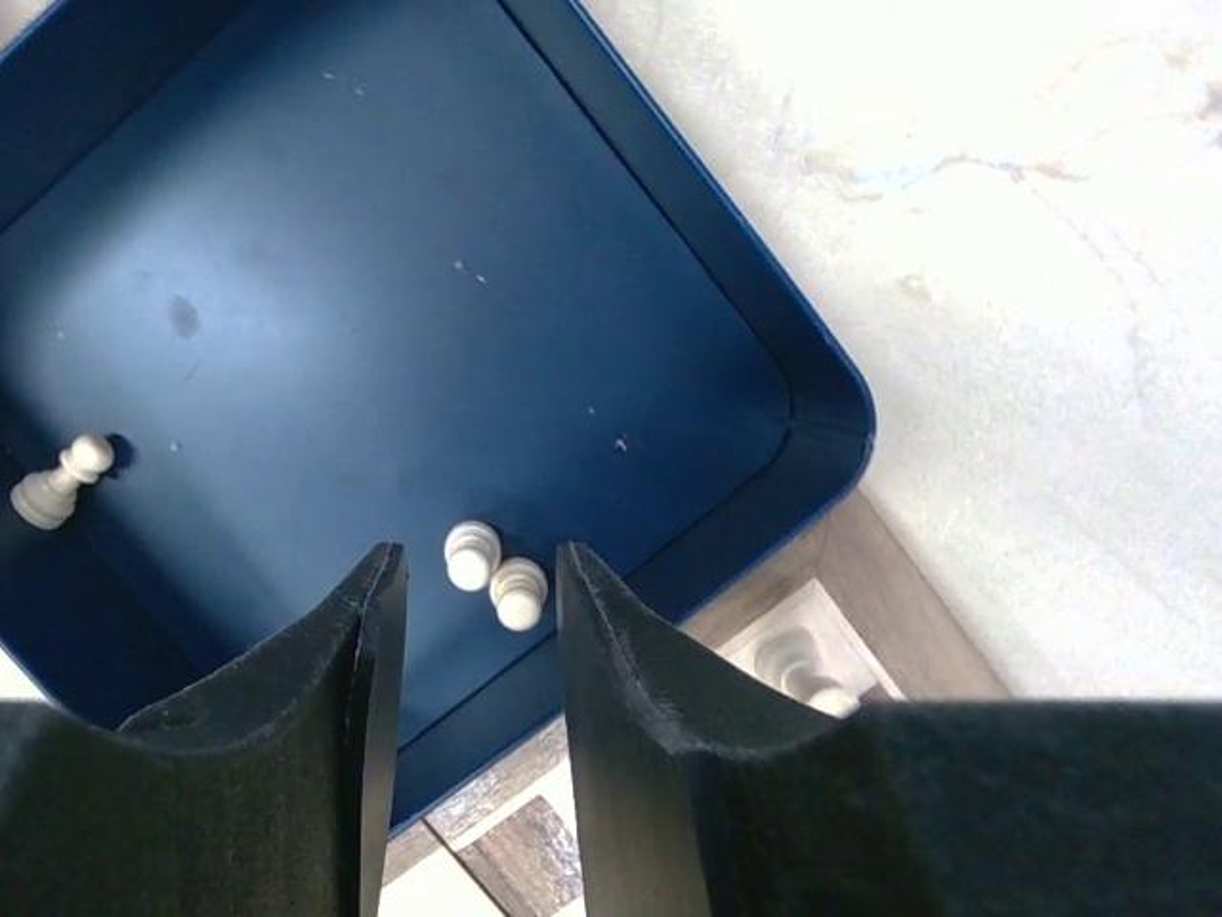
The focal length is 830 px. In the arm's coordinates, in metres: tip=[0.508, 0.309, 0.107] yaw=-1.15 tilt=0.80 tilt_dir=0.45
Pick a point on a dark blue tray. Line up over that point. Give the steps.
Dark blue tray: pixel (323, 243)
Going straight down, the gripper lands at: (492, 497)
Offset right in the picture ≈ -0.046 m
Offset up in the picture ≈ 0.070 m
Picture right, in the arm's axes = (cos(yaw), sin(yaw)) = (cos(-1.15), sin(-1.15)) = (0.408, -0.913)
Picture up, in the arm's axes = (-sin(yaw), cos(yaw)) = (0.913, 0.408)
Move = offset right · picture right + offset up · picture up = -0.046 · (0.408, -0.913) + 0.070 · (0.913, 0.408) = (0.045, 0.071) m
Goal = tip + move = (0.508, 0.309) + (0.045, 0.071) = (0.553, 0.380) m
Length of the move = √(0.045² + 0.071²) = 0.084 m
Lined up to begin with (within 0.02 m)? 0.084 ≥ 0.02, so no
